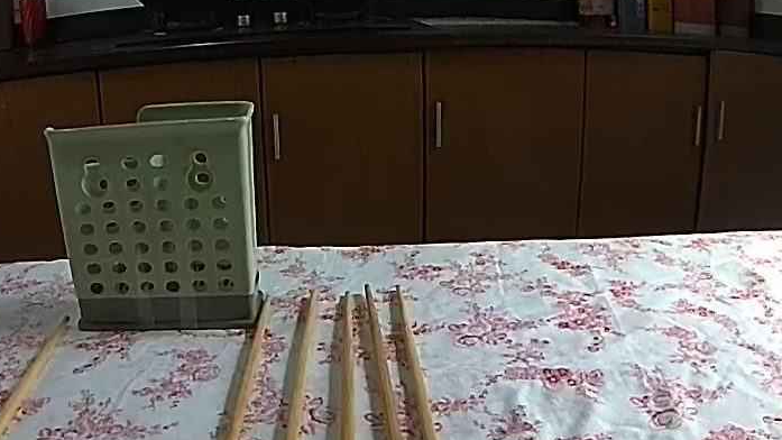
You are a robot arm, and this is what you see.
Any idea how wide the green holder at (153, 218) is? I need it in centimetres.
Probably around 13 centimetres.
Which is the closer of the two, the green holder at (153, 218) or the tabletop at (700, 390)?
It looks like the tabletop is nearer.
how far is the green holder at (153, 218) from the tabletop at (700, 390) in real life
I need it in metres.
My estimate is 0.36 metres.
